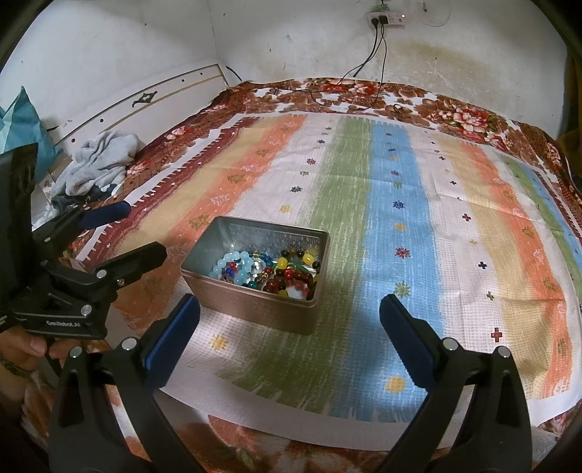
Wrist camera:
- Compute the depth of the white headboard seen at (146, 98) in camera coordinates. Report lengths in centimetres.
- Around 70.7 centimeters
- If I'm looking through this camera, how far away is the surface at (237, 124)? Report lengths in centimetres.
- Around 73.2 centimeters
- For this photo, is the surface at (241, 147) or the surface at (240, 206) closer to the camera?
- The surface at (240, 206)
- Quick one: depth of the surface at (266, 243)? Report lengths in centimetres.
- Around 28.2 centimeters
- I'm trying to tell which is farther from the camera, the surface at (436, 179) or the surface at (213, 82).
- The surface at (213, 82)
